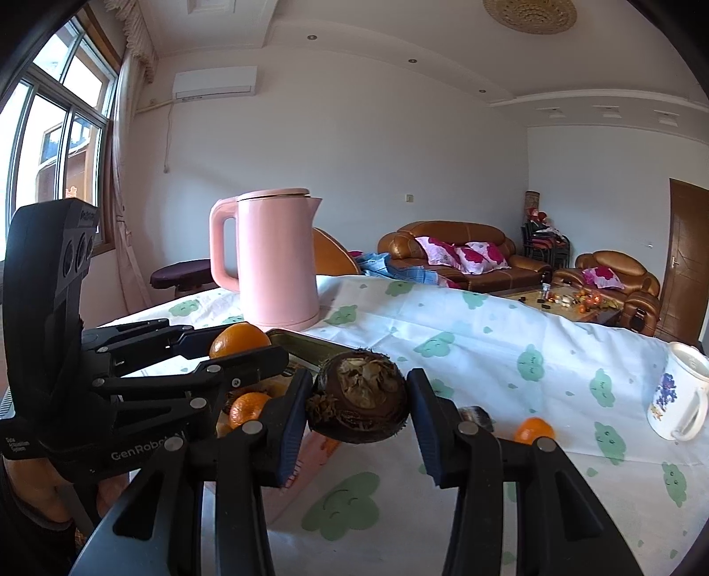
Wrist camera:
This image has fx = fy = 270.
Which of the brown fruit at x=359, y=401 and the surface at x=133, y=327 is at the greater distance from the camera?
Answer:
the surface at x=133, y=327
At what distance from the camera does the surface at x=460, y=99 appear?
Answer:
~2.713 m
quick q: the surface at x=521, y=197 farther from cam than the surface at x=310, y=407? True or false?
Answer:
true
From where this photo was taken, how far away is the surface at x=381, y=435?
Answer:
~0.098 m
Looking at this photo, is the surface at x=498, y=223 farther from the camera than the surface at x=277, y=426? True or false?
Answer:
true
